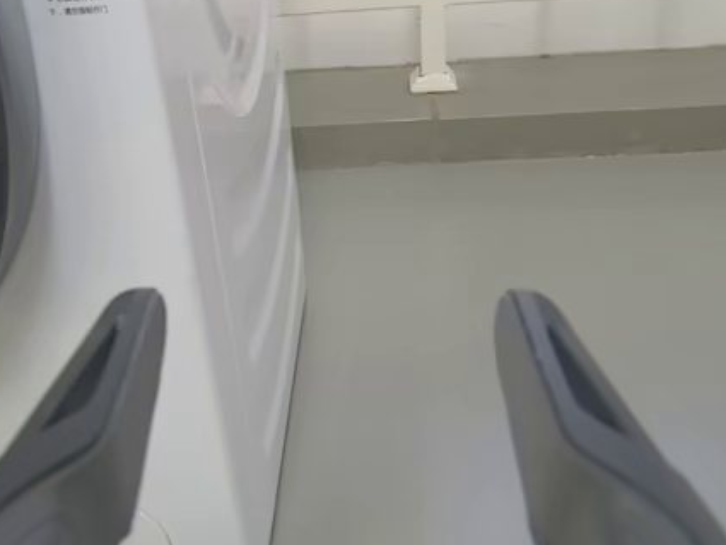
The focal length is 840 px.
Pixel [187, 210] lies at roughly 0.442 m from the camera.
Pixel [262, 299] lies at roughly 0.632 m from the camera.
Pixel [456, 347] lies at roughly 0.875 m from the camera.
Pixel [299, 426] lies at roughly 0.784 m from the camera.
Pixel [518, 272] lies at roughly 0.990 m from the camera.
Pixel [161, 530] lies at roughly 0.564 m from the camera.
